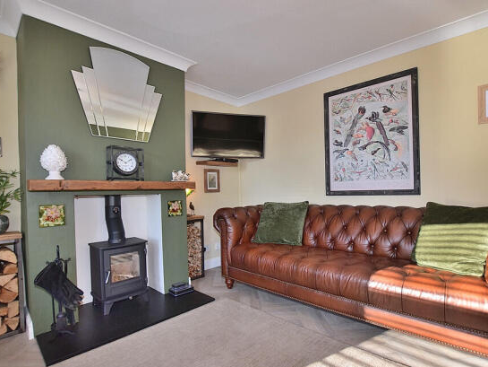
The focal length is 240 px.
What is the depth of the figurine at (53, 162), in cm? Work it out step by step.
Opposite edges: (53, 144), (53, 179)
Real span: about 25.9 cm
Span in the image = 179 - 144 = 35 px
Distance = focal length * real span / span in the image = 240 * 25.9 / 35 = 177.6 cm
